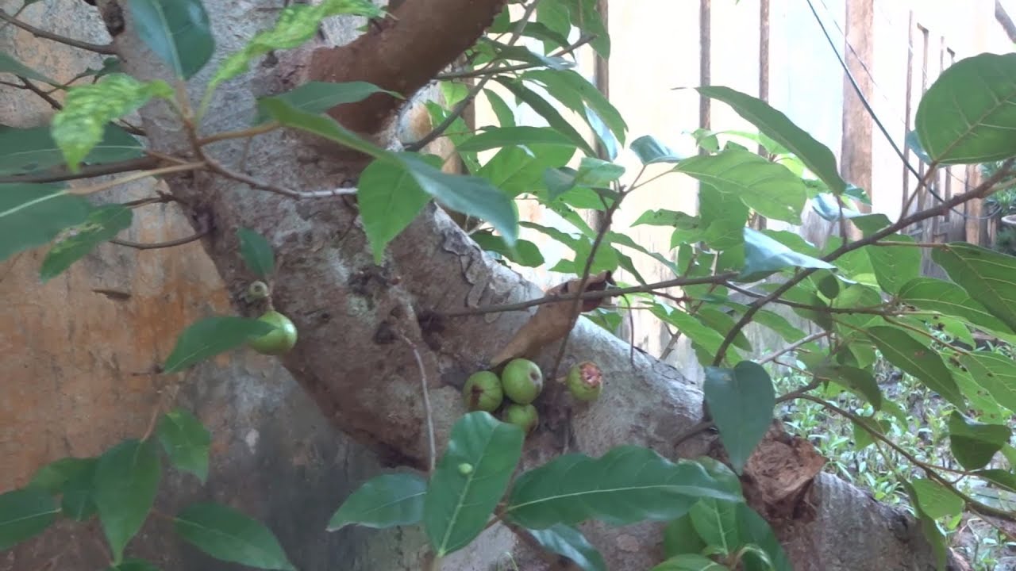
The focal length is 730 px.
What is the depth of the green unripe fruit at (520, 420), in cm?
74.4
